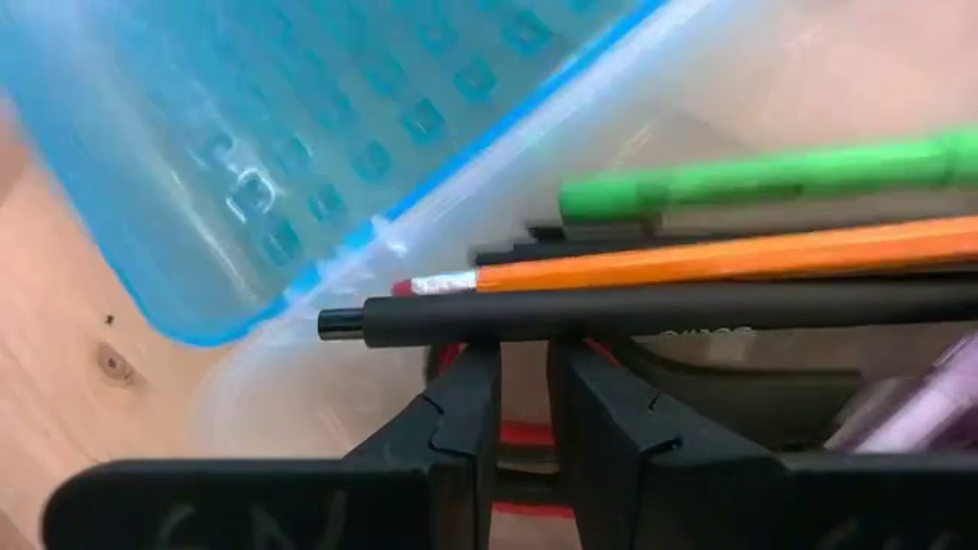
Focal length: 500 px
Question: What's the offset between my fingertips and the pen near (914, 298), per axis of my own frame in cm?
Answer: right by 6.6 centimeters / up by 2.1 centimeters / back by 1.5 centimeters

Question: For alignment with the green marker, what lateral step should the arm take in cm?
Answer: right by 7.5 centimeters

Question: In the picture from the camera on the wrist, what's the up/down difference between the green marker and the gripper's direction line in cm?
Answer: up by 4.3 centimeters

